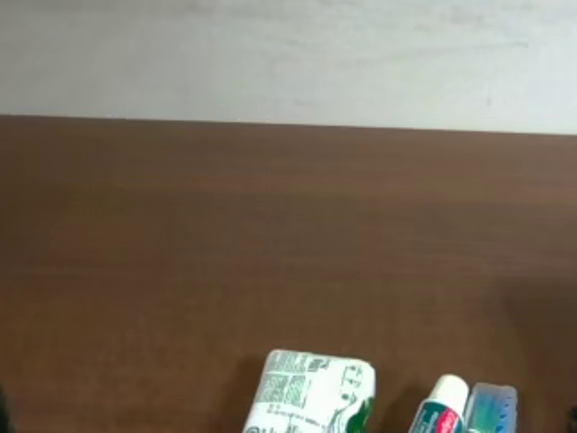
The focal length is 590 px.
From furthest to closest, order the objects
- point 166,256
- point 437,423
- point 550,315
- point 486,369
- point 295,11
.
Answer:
1. point 295,11
2. point 166,256
3. point 550,315
4. point 486,369
5. point 437,423

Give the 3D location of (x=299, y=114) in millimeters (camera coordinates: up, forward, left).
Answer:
(109, 620, -11)

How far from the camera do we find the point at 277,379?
28.4 centimetres

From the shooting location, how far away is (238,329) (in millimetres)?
358

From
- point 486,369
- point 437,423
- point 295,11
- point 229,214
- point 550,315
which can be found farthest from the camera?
point 295,11

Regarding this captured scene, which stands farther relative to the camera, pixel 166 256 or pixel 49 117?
pixel 49 117

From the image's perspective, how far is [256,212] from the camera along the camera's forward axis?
0.474 metres

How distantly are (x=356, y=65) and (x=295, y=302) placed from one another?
300 millimetres

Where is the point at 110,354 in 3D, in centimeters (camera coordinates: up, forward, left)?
(-7.9, 33.9, 10.2)

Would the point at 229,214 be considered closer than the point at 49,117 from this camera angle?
Yes

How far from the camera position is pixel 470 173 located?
53.5cm

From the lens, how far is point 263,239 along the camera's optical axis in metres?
0.441

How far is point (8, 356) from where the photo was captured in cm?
33.8

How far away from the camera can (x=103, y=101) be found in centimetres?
63.0

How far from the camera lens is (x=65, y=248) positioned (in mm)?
431

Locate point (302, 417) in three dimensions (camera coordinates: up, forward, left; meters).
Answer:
(-0.090, 0.263, -0.006)

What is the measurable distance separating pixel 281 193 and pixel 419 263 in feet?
0.462

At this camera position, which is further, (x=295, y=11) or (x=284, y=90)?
(x=284, y=90)

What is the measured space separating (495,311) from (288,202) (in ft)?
0.626

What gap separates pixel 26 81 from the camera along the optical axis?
24.58 inches

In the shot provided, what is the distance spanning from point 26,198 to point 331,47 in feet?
1.040

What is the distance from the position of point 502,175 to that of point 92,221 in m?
0.360

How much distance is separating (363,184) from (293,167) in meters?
0.068
